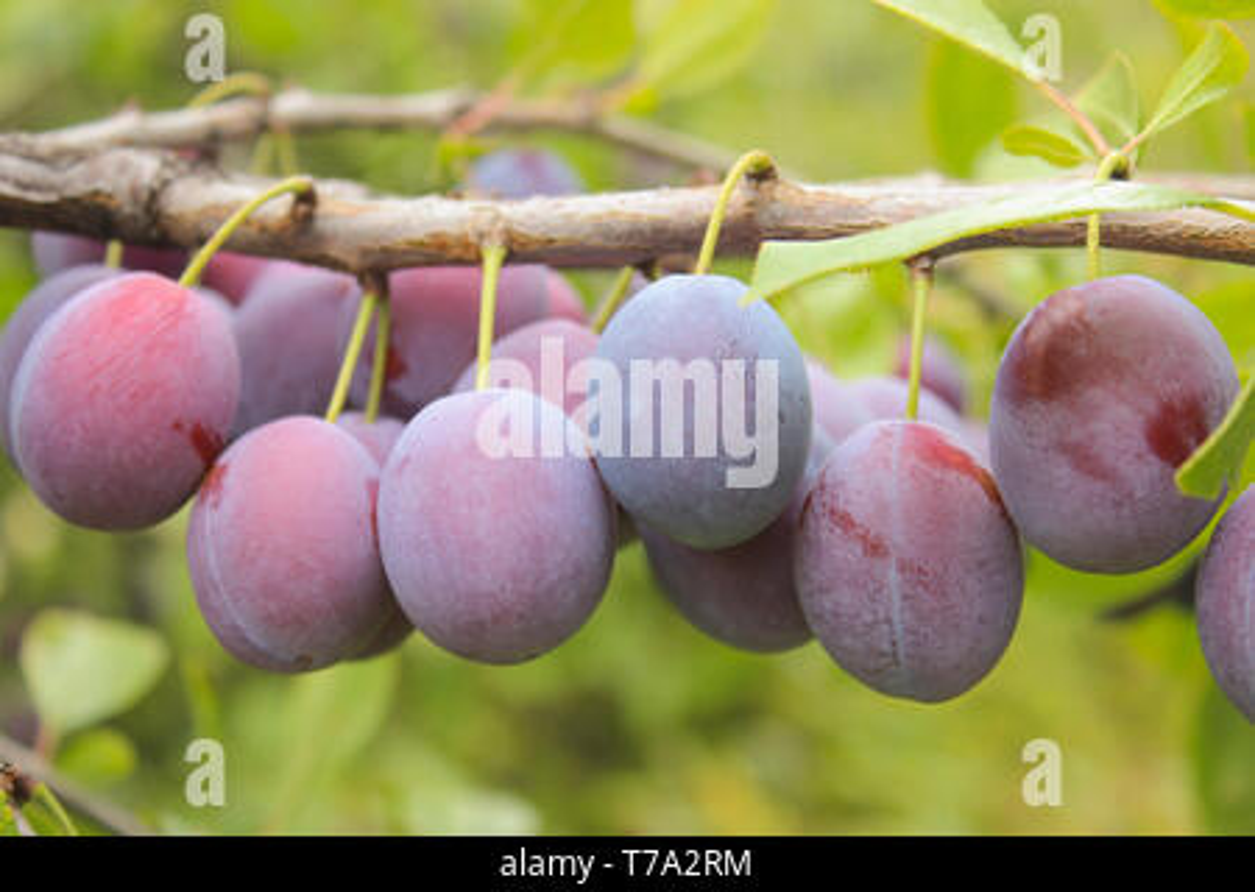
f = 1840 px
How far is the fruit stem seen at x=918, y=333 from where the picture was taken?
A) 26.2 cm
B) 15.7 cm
A) 26.2 cm
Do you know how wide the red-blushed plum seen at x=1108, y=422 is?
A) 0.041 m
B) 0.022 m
A) 0.041 m
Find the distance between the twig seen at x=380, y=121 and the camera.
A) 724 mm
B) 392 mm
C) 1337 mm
B) 392 mm
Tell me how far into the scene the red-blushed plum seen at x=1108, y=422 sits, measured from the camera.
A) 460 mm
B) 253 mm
B) 253 mm
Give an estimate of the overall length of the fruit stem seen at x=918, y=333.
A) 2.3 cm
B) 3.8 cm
A) 2.3 cm
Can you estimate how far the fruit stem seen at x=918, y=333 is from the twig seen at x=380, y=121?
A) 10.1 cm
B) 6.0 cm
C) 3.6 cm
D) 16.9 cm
D) 16.9 cm
